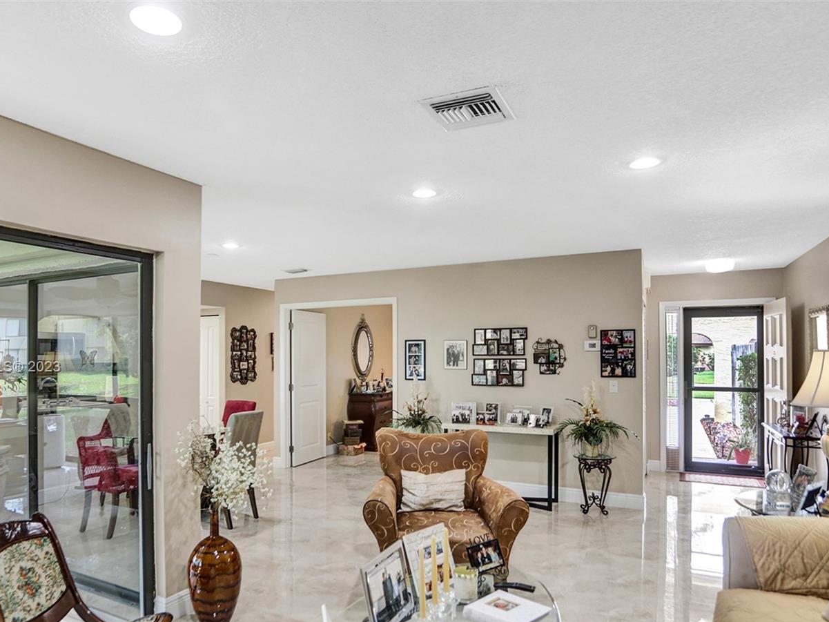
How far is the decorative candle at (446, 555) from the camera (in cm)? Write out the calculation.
Edge pixels: (446, 527), (445, 591)
True span: about 26.5 cm
Span in the image = sqrt((446 - 445)^2 + (591 - 527)^2) = 64 px
Focal length: about 560 px
Depth = focal length * true span / span in the image = 560 * 26.5 / 64 = 231.9 cm
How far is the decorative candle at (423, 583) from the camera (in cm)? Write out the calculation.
Edge pixels: (421, 547), (423, 618)
True span: about 27.8 cm
Span in the image = sqrt((423 - 421)^2 + (618 - 547)^2) = 71 px
Depth = focal length * true span / span in the image = 560 * 27.8 / 71 = 219.3 cm
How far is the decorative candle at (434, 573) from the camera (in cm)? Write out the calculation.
Edge pixels: (433, 537), (435, 603)
True span: about 26.6 cm
Span in the image = sqrt((435 - 433)^2 + (603 - 537)^2) = 66 px
Depth = focal length * true span / span in the image = 560 * 26.6 / 66 = 225.7 cm
